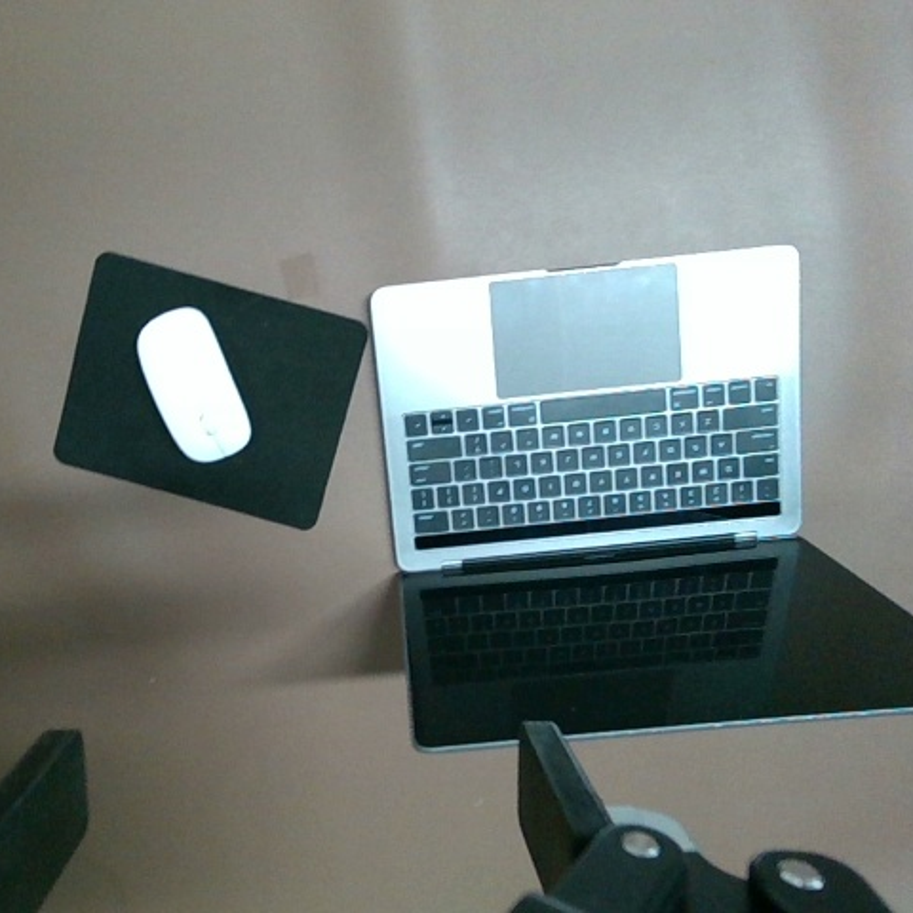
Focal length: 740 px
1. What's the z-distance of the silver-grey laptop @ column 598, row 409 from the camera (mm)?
Approx. 532 mm.
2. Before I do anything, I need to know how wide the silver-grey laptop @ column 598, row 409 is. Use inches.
Approx. 8.2 in.
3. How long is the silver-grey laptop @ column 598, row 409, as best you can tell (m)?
Approx. 0.300 m.
